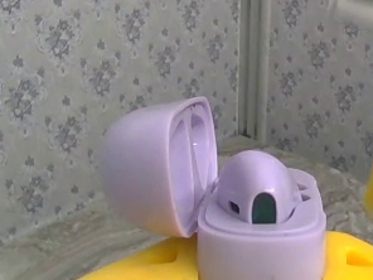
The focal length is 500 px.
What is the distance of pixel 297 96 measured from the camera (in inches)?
35.29

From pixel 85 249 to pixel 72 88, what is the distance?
0.204 meters

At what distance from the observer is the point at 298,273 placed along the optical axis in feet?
0.239

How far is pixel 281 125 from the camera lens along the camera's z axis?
37.02 inches

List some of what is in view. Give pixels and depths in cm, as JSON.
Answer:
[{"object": "lavender earbud", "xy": [258, 188], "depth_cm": 7.6}]

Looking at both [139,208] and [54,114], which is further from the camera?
[54,114]

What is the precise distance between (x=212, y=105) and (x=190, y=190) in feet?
2.684

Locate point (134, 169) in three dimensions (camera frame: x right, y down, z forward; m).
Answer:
(-0.008, 0.004, 0.080)

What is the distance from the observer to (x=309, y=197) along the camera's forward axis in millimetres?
82

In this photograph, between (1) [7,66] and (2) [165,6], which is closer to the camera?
(1) [7,66]

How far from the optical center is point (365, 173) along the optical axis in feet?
2.784

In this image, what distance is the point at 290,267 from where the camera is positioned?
0.237 ft

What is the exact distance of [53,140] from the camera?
673 millimetres

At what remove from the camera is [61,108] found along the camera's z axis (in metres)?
0.667

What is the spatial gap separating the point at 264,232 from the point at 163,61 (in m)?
0.718

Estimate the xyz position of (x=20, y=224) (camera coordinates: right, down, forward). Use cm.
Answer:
(-20.9, 10.5, 67.4)

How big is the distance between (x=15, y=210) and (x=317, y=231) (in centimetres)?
63.8

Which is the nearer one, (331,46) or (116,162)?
(116,162)
